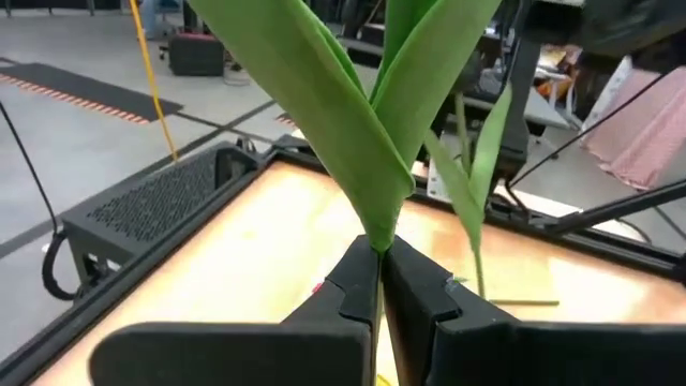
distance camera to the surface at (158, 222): 0.9 meters.
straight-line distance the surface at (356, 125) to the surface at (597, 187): 3.8 meters.
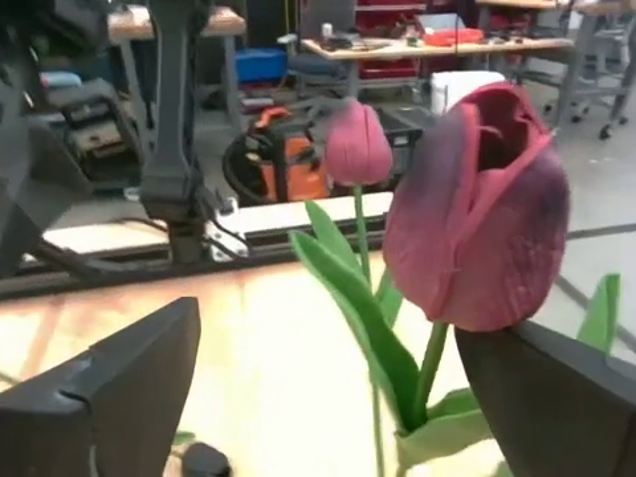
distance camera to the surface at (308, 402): 0.4 meters.
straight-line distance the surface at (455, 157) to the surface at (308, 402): 0.4 meters.
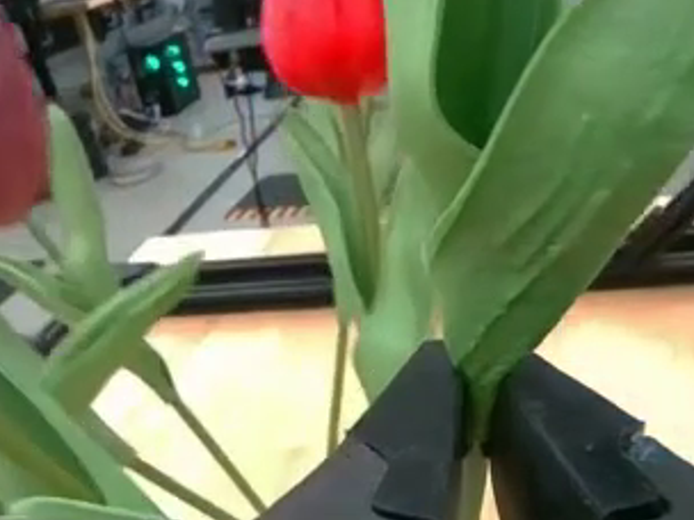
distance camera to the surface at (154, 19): 5.2 meters.
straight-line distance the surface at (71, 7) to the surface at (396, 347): 5.0 meters.
